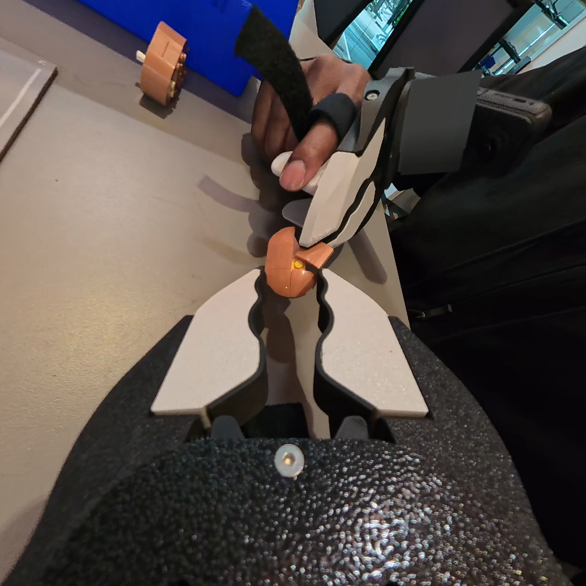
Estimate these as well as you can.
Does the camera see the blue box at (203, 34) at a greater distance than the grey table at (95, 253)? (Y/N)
Y
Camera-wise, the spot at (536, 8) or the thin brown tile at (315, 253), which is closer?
The thin brown tile at (315, 253)
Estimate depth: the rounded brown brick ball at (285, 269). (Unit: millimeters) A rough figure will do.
140 millimetres
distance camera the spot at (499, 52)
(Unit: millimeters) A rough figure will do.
3356 millimetres
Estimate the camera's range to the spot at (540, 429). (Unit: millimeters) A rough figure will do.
181 millimetres
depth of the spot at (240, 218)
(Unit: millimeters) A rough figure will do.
188 millimetres
